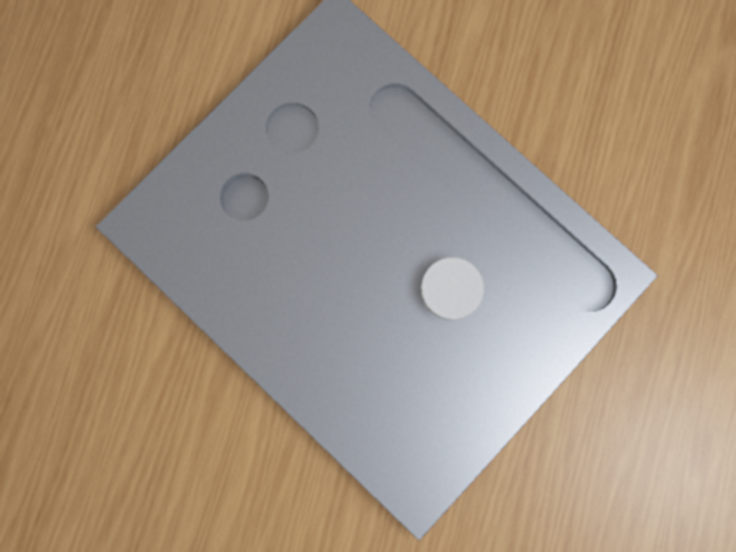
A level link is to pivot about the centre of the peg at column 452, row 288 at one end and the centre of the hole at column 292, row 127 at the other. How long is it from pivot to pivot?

approximately 10cm

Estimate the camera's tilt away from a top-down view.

approximately 7 degrees

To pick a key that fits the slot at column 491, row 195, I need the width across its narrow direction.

approximately 2cm

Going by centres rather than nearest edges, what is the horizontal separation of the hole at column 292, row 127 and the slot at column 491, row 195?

approximately 9cm

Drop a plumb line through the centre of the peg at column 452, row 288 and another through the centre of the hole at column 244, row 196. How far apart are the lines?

approximately 10cm

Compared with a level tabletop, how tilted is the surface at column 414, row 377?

approximately 0 degrees

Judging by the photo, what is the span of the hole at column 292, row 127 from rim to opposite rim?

approximately 2cm

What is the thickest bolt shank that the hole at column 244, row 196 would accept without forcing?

approximately 2cm

